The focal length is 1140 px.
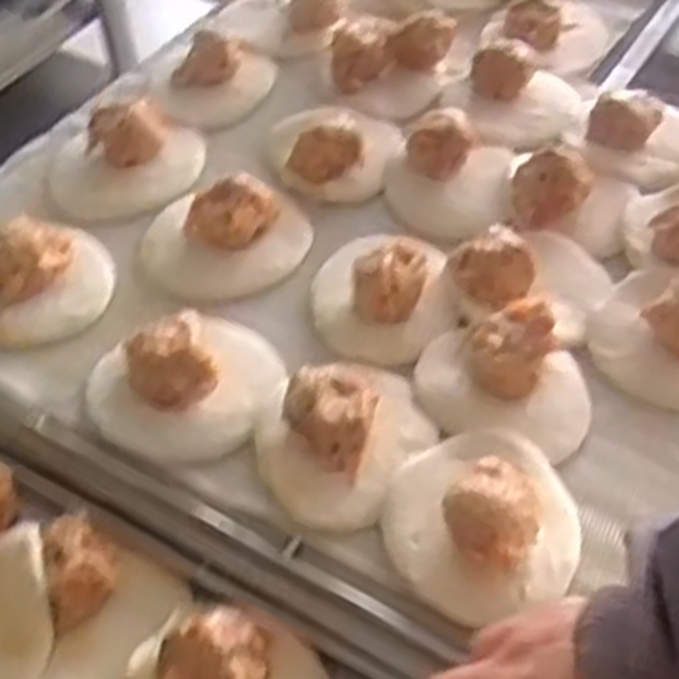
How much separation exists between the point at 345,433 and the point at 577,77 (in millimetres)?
368

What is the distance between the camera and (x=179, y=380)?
22.62 inches

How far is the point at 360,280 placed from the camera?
607 millimetres

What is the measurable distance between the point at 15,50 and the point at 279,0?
118.0cm

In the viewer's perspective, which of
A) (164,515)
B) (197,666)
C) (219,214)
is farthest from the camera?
(219,214)

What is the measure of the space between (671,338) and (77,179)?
0.368m

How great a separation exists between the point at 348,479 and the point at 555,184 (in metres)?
0.221

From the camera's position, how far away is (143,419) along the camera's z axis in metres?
0.583

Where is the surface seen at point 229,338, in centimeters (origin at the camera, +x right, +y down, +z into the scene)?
(-5.7, -0.2, 61.7)

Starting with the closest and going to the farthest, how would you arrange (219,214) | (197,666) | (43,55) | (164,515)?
1. (197,666)
2. (164,515)
3. (219,214)
4. (43,55)

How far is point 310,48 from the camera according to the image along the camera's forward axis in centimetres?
79.5

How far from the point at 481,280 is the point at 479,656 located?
0.768 feet

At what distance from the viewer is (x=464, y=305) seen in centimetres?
60.8

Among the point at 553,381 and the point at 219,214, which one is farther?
the point at 219,214

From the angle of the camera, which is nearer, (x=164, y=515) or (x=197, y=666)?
(x=197, y=666)

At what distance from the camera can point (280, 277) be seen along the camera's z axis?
0.656 meters

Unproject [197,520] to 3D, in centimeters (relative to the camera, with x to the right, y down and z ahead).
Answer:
(-6.3, 8.2, 55.3)

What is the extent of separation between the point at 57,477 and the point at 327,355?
0.468 ft

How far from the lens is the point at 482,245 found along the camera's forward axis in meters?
0.609

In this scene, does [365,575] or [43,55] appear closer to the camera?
[365,575]

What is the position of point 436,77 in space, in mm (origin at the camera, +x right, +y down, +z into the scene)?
(66, -180, 766)

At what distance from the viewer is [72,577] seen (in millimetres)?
534

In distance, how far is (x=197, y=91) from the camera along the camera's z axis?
0.767 meters
